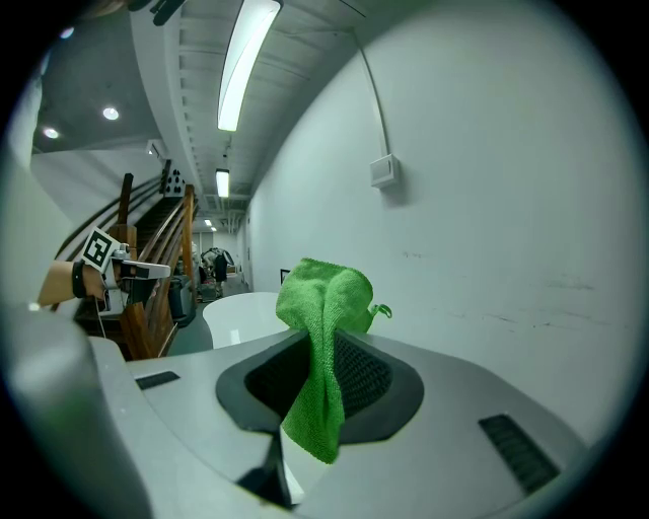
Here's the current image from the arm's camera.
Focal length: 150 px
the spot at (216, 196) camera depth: 118 in
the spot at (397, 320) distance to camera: 18 in
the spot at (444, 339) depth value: 13 in
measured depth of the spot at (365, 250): 22 in
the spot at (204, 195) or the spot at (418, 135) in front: The spot at (418, 135)
